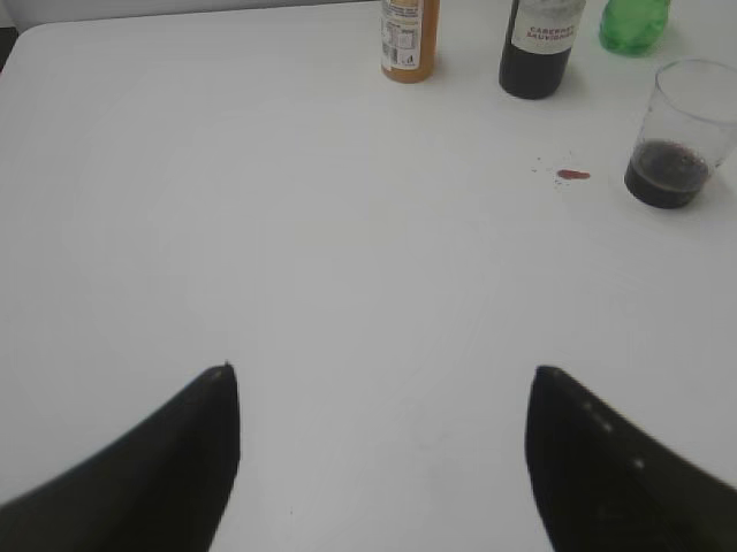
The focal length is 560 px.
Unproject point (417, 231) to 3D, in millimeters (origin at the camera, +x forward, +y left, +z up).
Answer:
(410, -33, 21)

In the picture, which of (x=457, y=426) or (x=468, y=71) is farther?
(x=468, y=71)

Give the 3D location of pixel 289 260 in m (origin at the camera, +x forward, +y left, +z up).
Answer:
(0.389, 0.057, 0.000)

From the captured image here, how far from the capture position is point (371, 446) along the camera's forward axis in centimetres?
30.9

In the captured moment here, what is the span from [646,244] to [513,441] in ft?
0.618

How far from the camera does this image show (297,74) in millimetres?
528

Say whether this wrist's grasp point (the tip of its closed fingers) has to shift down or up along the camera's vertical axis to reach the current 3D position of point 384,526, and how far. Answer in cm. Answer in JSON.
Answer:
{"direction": "down", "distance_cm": 10.1}

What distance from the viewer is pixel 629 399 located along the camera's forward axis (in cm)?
32.9

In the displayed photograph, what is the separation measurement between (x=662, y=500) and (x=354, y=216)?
1.165 ft

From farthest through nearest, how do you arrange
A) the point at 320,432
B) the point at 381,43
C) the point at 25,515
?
the point at 381,43 → the point at 320,432 → the point at 25,515

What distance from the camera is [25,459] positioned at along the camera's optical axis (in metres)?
0.296

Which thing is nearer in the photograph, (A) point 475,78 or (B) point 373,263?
(B) point 373,263

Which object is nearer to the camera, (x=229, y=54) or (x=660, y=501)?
(x=660, y=501)

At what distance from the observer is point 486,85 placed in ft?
1.741

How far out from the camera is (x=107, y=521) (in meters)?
0.066

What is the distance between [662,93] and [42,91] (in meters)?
0.491

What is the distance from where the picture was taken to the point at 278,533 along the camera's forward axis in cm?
28.1

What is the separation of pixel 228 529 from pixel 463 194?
27.9cm

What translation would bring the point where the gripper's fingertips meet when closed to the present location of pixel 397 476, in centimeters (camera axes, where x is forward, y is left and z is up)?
(18.0, -1.1, -8.2)

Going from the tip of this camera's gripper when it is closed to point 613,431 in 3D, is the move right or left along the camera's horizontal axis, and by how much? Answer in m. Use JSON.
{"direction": "right", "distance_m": 0.036}

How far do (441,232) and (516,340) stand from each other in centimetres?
9.9

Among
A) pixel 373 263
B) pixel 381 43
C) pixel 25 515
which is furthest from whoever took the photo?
pixel 381 43

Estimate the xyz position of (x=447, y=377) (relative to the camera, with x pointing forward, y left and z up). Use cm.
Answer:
(33.7, -4.5, -7.0)

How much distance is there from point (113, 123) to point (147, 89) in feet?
0.171

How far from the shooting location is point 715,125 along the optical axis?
0.357 m

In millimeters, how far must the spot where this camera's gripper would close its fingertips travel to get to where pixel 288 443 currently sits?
206

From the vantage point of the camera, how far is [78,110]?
18.76 inches
